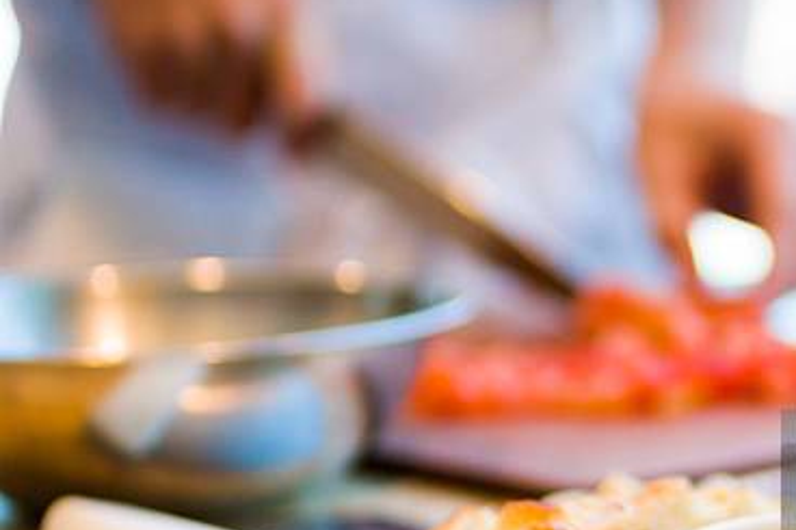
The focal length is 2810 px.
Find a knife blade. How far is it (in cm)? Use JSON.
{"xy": [427, 197], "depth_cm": 127.4}
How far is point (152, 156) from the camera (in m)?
1.38
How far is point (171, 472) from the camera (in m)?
1.02
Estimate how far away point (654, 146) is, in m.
1.41
